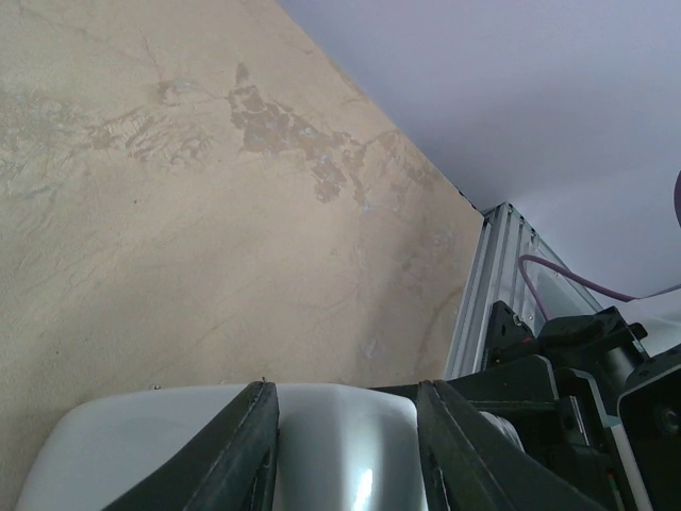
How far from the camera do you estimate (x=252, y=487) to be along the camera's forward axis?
8.0 centimetres

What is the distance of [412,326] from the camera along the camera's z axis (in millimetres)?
414

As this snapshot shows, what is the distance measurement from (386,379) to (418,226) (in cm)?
20.5

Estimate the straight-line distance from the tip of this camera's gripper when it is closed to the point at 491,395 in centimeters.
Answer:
8.7

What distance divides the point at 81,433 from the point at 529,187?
64.9 cm

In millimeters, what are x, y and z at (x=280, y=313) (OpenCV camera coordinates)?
(-49, 45, 328)

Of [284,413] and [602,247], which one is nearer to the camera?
[284,413]

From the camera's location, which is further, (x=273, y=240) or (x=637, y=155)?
(x=637, y=155)

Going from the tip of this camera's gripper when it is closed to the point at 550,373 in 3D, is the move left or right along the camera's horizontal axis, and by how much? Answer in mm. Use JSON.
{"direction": "right", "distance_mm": 81}

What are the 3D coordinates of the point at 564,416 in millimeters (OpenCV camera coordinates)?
(85, 61, 158)

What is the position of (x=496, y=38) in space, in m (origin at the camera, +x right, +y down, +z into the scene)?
(0.197, -0.278, 0.526)

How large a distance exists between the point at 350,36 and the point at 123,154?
1.309 feet

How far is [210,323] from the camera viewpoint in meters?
0.289

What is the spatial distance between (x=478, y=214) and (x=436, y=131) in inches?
5.59

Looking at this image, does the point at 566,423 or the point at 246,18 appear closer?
the point at 566,423

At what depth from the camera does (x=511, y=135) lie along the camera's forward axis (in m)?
0.603

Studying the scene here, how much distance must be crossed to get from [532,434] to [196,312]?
0.217 meters

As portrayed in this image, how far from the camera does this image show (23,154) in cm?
26.3

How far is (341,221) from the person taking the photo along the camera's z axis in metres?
0.419

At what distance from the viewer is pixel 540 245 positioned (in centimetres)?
69.3

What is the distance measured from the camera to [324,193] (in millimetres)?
422

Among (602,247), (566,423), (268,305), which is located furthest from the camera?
(602,247)

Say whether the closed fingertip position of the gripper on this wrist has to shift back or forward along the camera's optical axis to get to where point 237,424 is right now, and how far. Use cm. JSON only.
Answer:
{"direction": "back", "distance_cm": 2.4}

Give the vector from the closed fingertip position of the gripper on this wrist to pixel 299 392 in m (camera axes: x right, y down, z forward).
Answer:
(-0.011, -0.001, 0.004)

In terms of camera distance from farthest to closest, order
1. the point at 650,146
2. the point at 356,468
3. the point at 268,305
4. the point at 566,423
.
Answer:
1. the point at 650,146
2. the point at 268,305
3. the point at 566,423
4. the point at 356,468

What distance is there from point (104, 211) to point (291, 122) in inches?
8.76

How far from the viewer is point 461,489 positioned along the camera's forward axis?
68 millimetres
